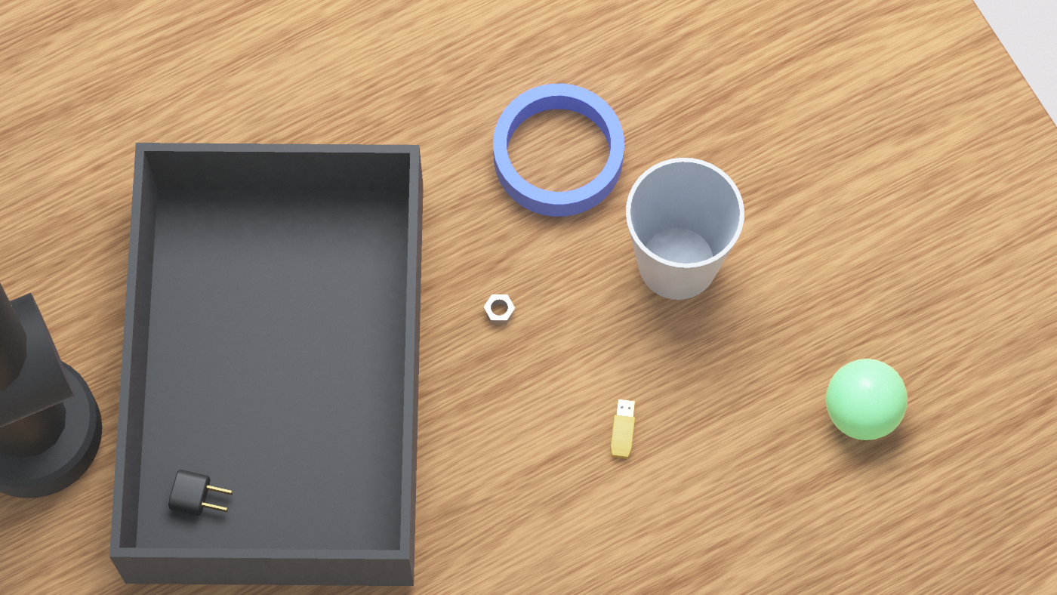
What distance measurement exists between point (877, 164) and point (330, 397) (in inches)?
17.16

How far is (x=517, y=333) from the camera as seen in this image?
1913mm

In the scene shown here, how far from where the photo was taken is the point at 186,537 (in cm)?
185.9

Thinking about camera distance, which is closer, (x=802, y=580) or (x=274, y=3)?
(x=802, y=580)

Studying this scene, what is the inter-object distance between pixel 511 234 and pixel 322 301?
0.477 ft

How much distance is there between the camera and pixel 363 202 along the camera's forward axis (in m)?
1.945

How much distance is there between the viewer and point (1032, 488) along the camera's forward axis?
1874mm

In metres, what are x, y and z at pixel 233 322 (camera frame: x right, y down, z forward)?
(-0.211, 0.018, 1.913)

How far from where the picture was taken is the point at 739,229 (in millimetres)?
1835

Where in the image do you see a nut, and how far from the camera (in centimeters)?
[499, 300], 191.5 centimeters

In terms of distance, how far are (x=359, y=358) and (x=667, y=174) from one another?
0.256 meters

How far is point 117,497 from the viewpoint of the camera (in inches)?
70.65

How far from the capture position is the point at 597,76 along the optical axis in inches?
78.03

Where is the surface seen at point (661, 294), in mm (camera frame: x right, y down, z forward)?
(96, -2, 1917)

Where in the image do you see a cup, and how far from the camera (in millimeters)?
[682,225], 1933 millimeters

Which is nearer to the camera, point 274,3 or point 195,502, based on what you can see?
point 195,502

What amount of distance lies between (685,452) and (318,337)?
0.274 metres

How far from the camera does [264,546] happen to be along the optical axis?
1.857 metres
